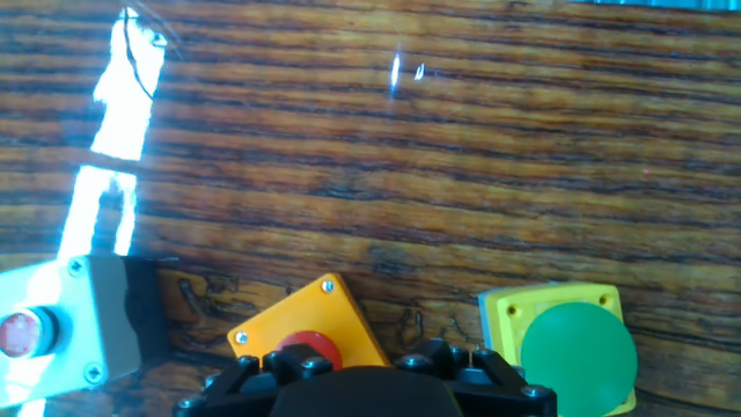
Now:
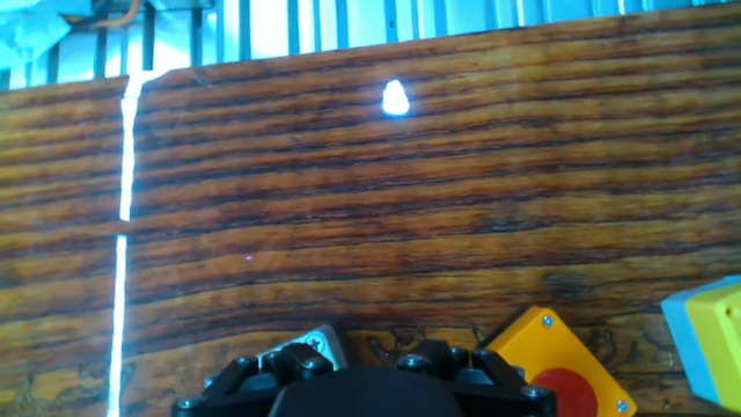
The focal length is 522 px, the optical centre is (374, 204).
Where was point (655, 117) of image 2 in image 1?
[520, 110]
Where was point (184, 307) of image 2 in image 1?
[8, 216]
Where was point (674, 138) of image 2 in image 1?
[533, 134]
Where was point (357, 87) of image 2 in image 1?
[226, 24]
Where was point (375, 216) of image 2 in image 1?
[216, 159]
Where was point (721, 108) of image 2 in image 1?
[590, 111]
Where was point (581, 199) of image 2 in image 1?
[425, 179]
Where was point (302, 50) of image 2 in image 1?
out of view
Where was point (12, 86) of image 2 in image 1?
out of view
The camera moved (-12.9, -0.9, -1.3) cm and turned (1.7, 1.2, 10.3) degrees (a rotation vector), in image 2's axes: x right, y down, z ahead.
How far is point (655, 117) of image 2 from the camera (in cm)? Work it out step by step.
Same point in image 1: (520, 110)
Lens distortion: small
Corrected for the turn = (520, 110) rotated by (-1.7, -1.2, -10.3) degrees = (490, 103)
Parallax in x = 490 - 655 = -165 px
Pixels from centre = 490 - 374 = 116 px
Depth = (focal length · move right - pixels from centre · move ahead) / parallax = (522 · (-12.9) - 116 · (-1.3)) / (-165) = (-6733.8 - (-150.8)) / (-165) = -6583 / (-165) = 39.9 cm
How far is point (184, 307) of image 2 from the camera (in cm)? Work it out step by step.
Same point in image 1: (8, 216)
Lens distortion: small
Corrected for the turn = (8, 216) rotated by (-1.7, -1.2, -10.3) degrees = (0, 299)
Parallax in x = 0 - 184 = -184 px
Pixels from centre = 0 - 374 = -374 px
Depth = (focal length · move right - pixels from centre · move ahead) / parallax = (522 · (-12.9) - (-374) · (-1.3)) / (-184) = (-6733.8 - 486.2) / (-184) = -7220 / (-184) = 39.2 cm
